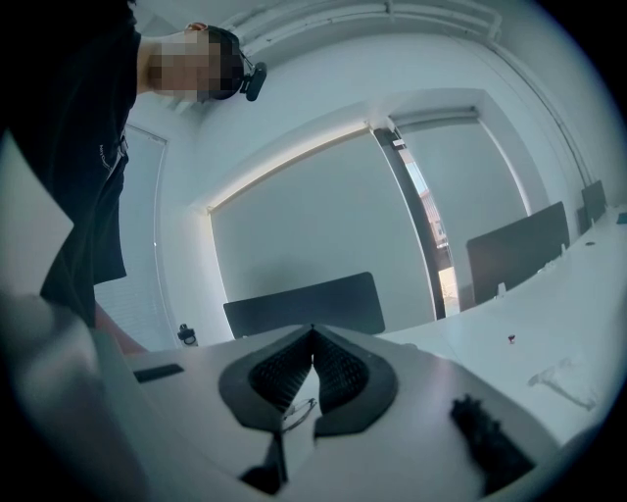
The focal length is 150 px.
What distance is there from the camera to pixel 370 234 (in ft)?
2.24

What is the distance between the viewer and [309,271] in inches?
30.71

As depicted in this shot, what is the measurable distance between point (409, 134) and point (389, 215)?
0.53 m

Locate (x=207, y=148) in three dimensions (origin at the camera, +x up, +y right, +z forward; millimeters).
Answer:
(842, -885, 895)

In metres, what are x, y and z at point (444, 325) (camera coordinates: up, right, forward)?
(-0.252, 0.442, 0.384)

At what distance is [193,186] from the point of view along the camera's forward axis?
3.005ft

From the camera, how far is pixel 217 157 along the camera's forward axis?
2.735 feet

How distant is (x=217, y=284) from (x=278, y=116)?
48.16 inches

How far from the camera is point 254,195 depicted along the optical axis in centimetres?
90.0

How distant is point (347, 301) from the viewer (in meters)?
0.52

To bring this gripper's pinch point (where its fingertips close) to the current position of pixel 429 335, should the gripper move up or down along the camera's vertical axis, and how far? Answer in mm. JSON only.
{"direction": "down", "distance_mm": 221}

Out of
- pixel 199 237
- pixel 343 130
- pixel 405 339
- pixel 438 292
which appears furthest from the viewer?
pixel 199 237

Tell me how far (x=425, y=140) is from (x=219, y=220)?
146.8 centimetres

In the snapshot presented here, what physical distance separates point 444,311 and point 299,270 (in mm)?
822

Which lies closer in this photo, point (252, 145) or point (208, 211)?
point (252, 145)

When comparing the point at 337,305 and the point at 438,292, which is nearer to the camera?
the point at 337,305

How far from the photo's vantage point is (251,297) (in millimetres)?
905

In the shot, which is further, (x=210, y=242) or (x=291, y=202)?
(x=210, y=242)

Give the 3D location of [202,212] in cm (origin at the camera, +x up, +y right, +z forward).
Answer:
(32.6, -93.2, 101.6)

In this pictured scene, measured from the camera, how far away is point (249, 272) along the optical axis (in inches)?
35.75

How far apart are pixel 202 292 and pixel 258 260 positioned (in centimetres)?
49.6

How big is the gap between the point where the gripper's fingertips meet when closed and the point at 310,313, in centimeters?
50.1

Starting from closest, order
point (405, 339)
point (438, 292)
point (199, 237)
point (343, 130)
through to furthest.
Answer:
1. point (405, 339)
2. point (438, 292)
3. point (343, 130)
4. point (199, 237)

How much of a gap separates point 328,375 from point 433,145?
1069mm

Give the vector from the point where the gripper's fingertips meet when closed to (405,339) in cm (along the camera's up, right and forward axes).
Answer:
(-24.4, 30.8, 30.8)

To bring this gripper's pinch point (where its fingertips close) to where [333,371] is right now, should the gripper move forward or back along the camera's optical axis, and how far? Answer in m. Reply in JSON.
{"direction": "back", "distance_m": 0.028}

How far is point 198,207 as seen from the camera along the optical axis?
0.98 m
